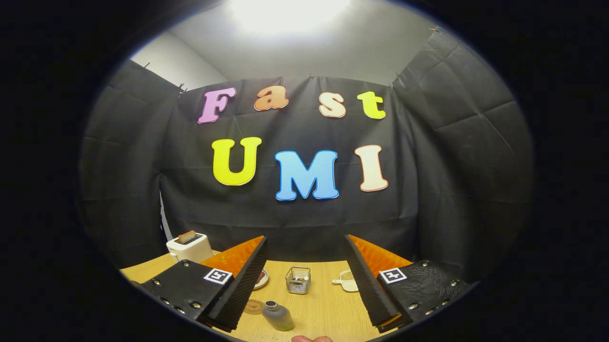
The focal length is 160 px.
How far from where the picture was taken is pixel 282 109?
34.93 inches

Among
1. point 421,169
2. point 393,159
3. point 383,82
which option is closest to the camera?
point 421,169

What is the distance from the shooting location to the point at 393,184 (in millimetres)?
798

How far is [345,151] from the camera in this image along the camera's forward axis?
0.858m

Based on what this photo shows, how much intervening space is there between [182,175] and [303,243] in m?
0.910

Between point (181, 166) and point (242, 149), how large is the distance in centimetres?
49.3

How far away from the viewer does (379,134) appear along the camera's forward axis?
0.866 metres

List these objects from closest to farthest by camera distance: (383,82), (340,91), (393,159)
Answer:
(393,159)
(340,91)
(383,82)

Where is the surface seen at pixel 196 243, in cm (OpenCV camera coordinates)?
(-46.7, 31.7, 46.6)

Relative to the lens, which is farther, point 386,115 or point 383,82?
point 383,82

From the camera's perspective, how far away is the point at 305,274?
1.553 ft

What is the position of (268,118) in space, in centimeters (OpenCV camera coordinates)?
(-24.9, -41.4, 87.3)

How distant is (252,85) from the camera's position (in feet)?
3.013

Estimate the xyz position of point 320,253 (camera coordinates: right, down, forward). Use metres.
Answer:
(0.067, 0.485, 0.761)

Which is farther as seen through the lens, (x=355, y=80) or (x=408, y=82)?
(x=355, y=80)

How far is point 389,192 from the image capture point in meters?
0.793

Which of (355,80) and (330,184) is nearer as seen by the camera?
(330,184)

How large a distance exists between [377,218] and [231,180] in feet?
2.789

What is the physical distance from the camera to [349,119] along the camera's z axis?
0.898 m

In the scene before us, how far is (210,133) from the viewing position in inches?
33.25

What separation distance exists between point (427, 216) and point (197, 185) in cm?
133.8

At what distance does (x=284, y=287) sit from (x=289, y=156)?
71.2 cm

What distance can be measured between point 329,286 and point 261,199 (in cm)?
58.8
